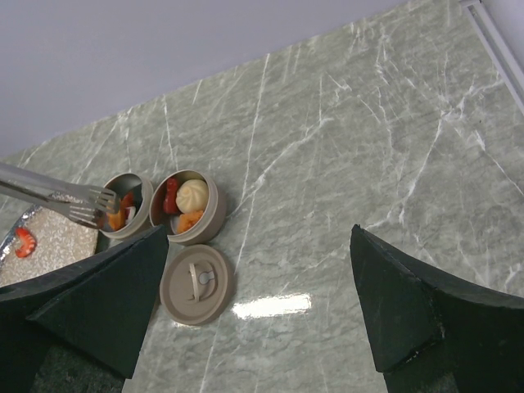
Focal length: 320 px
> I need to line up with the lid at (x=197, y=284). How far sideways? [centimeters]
9.7 cm to the left
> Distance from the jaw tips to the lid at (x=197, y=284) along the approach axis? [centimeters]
11.5 cm
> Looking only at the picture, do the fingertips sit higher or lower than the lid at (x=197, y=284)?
higher
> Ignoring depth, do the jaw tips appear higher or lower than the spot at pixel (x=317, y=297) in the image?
higher
